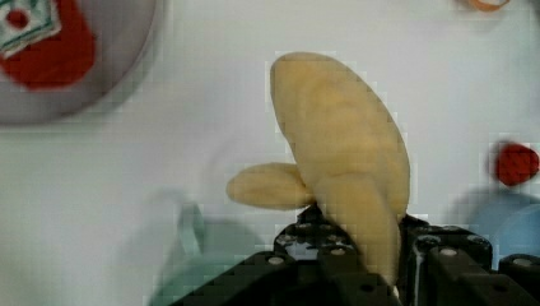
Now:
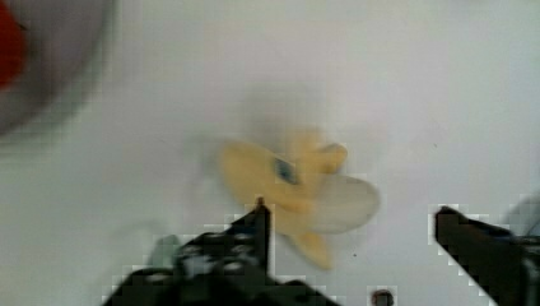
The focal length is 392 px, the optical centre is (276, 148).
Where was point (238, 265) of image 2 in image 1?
on the gripper
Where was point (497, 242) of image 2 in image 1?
on the gripper
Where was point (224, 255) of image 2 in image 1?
on the gripper
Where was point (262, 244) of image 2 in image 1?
on the gripper
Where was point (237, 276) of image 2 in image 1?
on the gripper
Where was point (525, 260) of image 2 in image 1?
on the gripper
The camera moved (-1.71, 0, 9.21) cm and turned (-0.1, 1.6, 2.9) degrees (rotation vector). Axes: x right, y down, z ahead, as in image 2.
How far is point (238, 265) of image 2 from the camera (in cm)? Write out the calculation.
In image 1: it moves with the camera, so can't triangulate
Estimated depth ≈ 10.5 cm
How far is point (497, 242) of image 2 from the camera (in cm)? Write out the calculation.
In image 1: it moves with the camera, so can't triangulate
Estimated depth ≈ 12.7 cm
